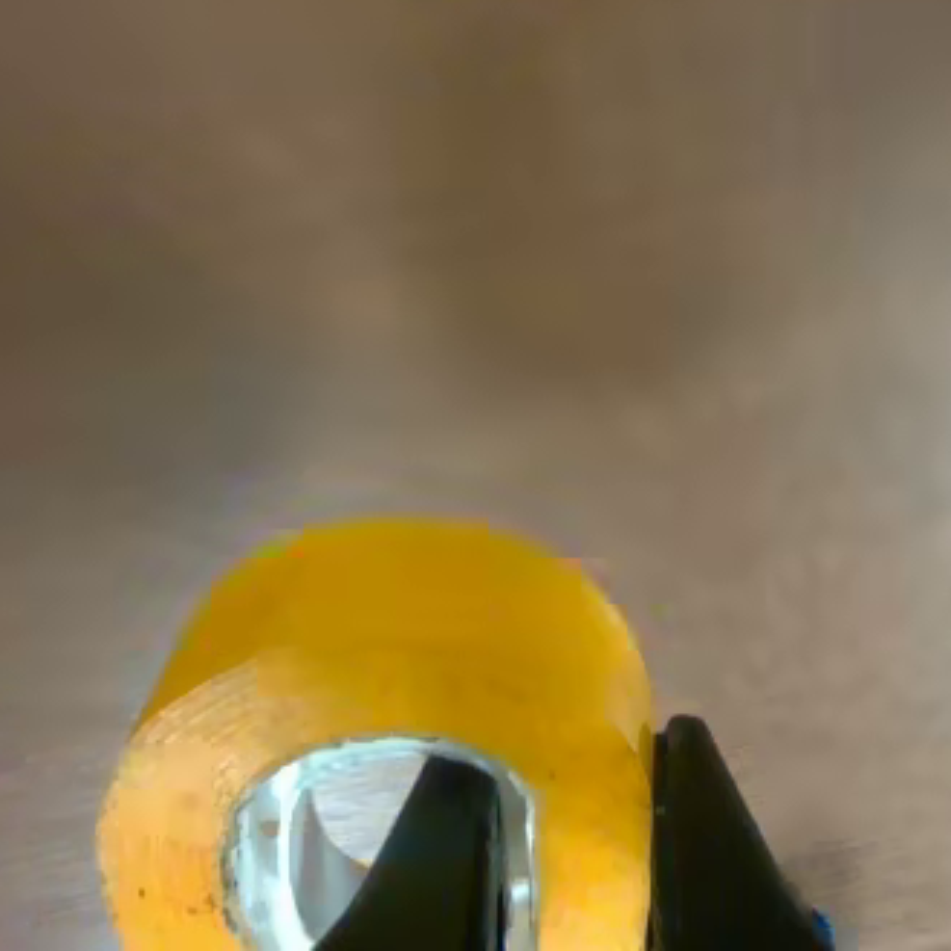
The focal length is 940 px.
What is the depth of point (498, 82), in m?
0.115
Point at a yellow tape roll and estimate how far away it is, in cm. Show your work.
Pixel: (397, 628)
Edge pixels: (134, 735), (648, 735)
Apparent size = 648 − 134 = 514 px
True size ≈ 4.5 cm
Depth = focal length × true size / apparent size = 940 × 4.5 / 514 = 8.2 cm
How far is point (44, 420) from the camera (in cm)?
13.3
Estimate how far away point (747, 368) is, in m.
0.130
